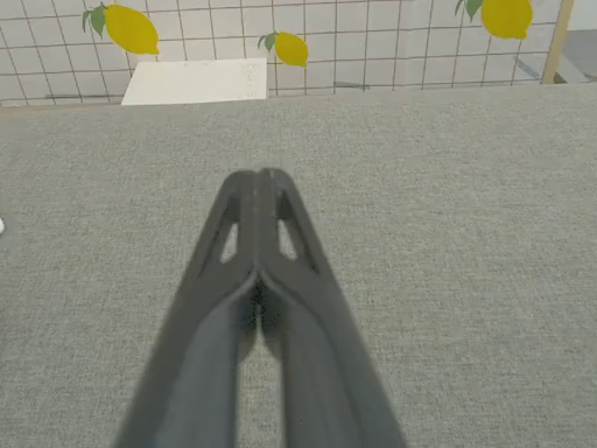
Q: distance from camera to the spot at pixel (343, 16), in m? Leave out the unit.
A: 0.898
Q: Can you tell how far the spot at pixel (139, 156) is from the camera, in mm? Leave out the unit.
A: 383
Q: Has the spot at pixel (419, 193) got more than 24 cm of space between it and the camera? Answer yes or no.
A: yes
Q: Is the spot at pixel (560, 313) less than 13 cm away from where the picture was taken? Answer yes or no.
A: no
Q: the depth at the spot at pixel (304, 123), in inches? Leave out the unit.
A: 16.2
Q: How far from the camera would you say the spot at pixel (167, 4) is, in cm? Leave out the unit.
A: 86.5
